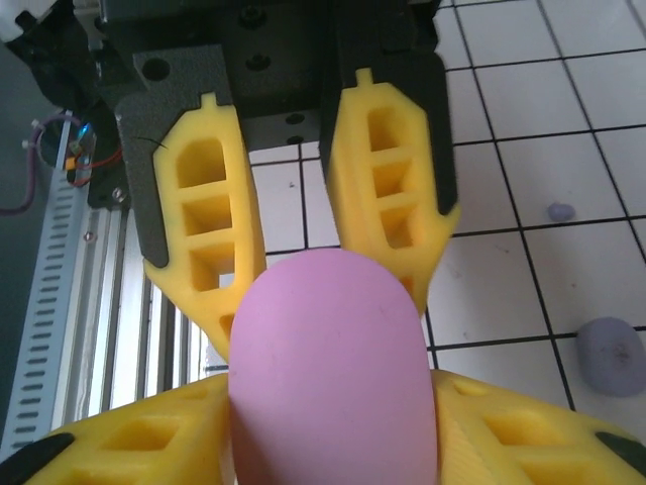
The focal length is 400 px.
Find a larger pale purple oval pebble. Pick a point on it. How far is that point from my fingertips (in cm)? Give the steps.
Where the fingertips would meet: at (331, 394), depth ≈ 9.3 cm
Larger pale purple oval pebble: at (611, 354), depth ≈ 29.8 cm
Ahead = object depth − fingertip depth = 29.8 − 9.3 = 20.5 cm
Right of the fingertips ≈ 21.6 cm
Down from the fingertips ≈ 4.7 cm
Straight-line distance = √(ahead² + right² + down²) = √(20.5² + 21.6² + 4.7²) = 30.1 cm
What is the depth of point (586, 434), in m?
0.062
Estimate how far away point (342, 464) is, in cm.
7.1
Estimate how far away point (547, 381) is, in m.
0.319
